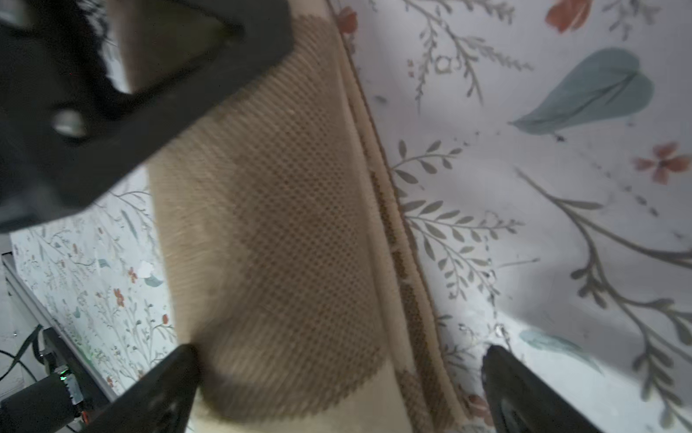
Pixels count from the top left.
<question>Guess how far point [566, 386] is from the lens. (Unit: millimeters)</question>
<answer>about 110 mm</answer>
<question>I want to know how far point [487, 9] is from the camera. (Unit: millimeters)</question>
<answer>about 96 mm</answer>
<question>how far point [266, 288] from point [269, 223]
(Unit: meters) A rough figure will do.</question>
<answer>about 0.02 m</answer>
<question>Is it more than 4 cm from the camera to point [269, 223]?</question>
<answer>yes</answer>
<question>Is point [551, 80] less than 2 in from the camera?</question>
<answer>no</answer>
